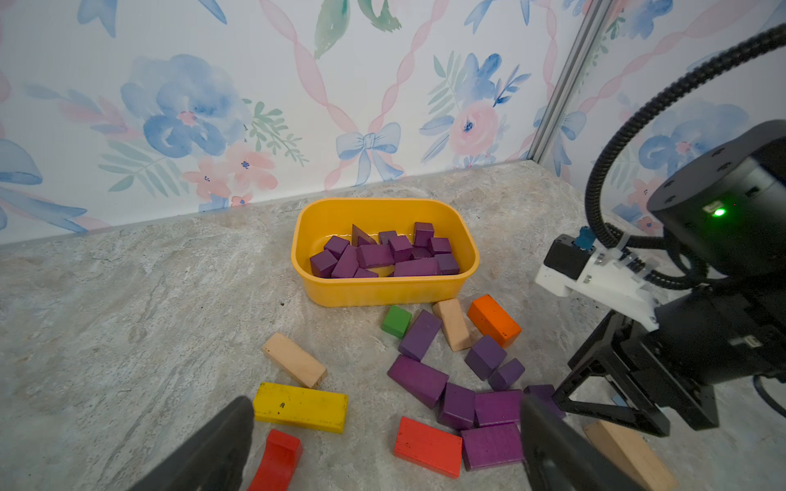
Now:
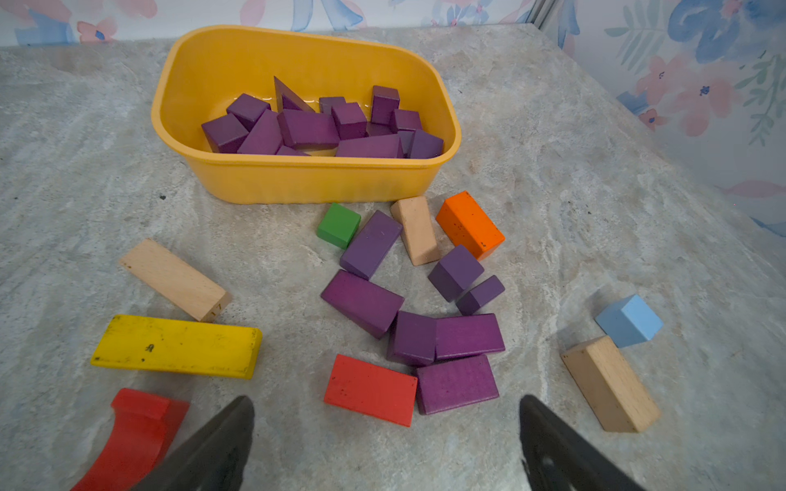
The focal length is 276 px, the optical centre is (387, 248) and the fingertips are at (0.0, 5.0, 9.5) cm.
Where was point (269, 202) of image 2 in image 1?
[349, 305]
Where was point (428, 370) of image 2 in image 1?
[469, 433]
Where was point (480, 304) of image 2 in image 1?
[507, 382]
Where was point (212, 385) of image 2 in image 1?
[316, 436]
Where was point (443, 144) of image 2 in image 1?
[467, 262]
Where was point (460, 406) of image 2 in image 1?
[498, 464]
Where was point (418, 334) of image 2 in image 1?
[460, 401]
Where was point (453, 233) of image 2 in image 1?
[481, 326]
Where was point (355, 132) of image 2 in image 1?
[405, 256]
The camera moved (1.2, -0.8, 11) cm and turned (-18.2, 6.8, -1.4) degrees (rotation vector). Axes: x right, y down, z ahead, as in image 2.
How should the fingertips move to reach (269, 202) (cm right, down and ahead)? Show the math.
Match in image 1: (349, 305)
Lens distortion: small
Corrected for the turn = (349, 305) rotated by (18.2, -6.8, 1.4) degrees = (315, 215)
Parallax in x = 315 − 269 = 46 px
Pixels from centre = 315 − 387 = -72 px
Depth = (focal length × move right − pixels from centre × move ahead) / parallax = (276 × 1.2 − (-72) × 11) / 46 = (331.2 − (-792)) / 46 = 1123.2 / 46 = 24.4 cm
Right of the camera ≈ -10.4 cm
Down from the camera ≈ -3.9 cm
Offset = (right, down, depth) − fingertips = (-10.4, -3.9, 24.4) − (0.0, 5.0, 9.5) = (-10.4, -8.9, 14.9) cm
Between the fingers? no
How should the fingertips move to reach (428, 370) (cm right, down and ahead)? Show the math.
Match in image 1: (469, 433)
Lens distortion: small, but non-square pixels can throw off triangulation
Estimated depth ≈ 20.1 cm
Right of the camera ≈ 2.9 cm
Down from the camera ≈ 8.3 cm
Offset = (right, down, depth) − fingertips = (2.9, 8.3, 20.1) − (0.0, 5.0, 9.5) = (2.9, 3.3, 10.6) cm
Between the fingers? no
